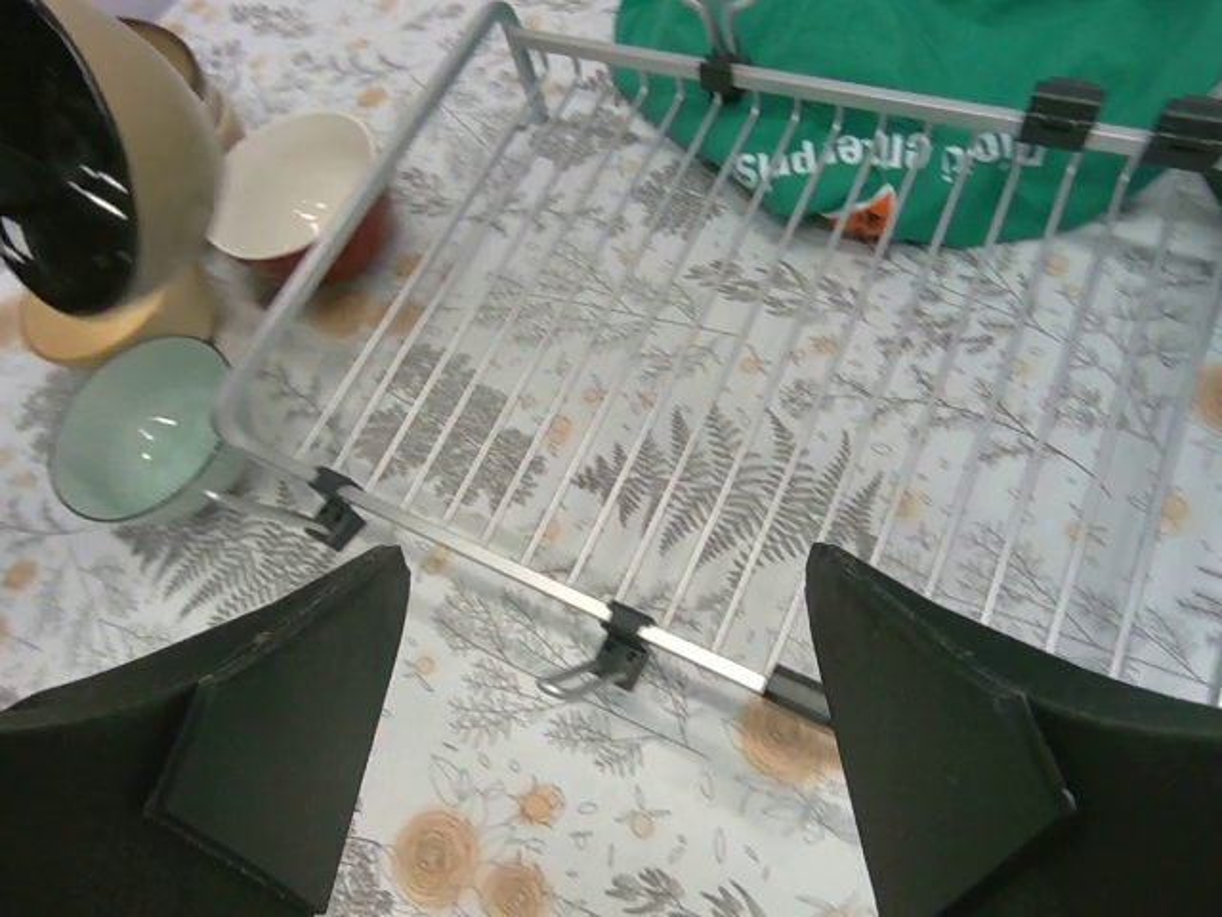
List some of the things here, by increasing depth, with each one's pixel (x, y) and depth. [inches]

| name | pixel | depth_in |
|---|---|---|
| green fabric bag | [1146, 54] | 14.7 |
| metal wire rack | [608, 381] | 16.7 |

